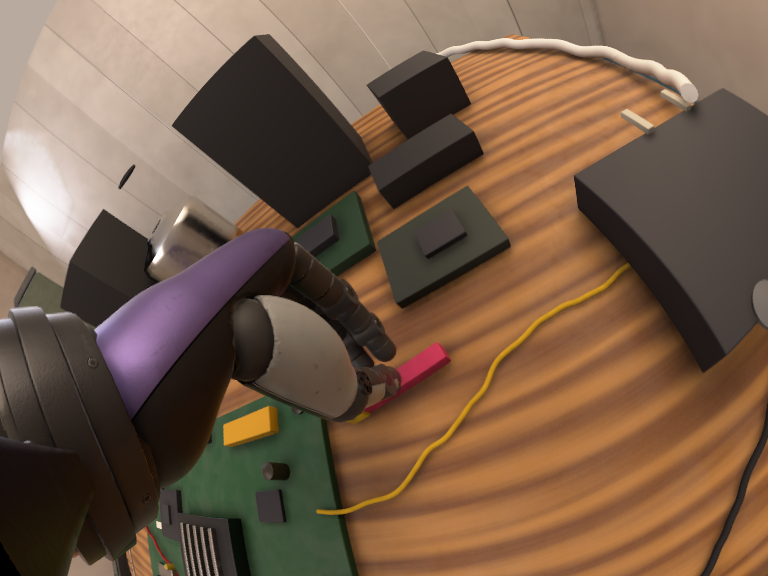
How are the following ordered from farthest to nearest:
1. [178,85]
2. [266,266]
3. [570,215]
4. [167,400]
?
[178,85]
[570,215]
[266,266]
[167,400]

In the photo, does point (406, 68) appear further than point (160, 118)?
No

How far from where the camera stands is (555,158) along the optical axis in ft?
1.15

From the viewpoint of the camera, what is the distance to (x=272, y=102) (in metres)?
0.42

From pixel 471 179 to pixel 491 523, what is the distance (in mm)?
446

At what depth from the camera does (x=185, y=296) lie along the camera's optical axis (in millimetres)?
94

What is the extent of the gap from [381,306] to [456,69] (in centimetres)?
69.5

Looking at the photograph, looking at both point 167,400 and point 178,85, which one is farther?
point 178,85

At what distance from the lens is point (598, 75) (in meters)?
0.36

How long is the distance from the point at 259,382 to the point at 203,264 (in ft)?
0.20

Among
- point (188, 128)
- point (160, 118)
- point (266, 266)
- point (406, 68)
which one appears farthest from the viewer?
point (160, 118)

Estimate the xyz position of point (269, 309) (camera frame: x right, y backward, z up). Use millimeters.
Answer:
(-51, -125, -10)

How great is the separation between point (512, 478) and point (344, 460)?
0.657 ft

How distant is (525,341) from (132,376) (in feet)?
1.01

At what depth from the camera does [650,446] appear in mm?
158

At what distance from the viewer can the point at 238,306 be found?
0.12 metres

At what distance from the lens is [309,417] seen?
36.4 cm

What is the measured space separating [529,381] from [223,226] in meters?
0.76

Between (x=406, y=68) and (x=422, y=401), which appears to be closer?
(x=422, y=401)

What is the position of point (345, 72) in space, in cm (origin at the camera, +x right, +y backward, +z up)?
(-21.6, -134.5, 120.7)

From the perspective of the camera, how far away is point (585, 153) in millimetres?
324

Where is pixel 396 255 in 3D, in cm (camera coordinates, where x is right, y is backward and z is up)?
(1.7, -40.7, 4.5)

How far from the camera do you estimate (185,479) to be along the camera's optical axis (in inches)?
18.10
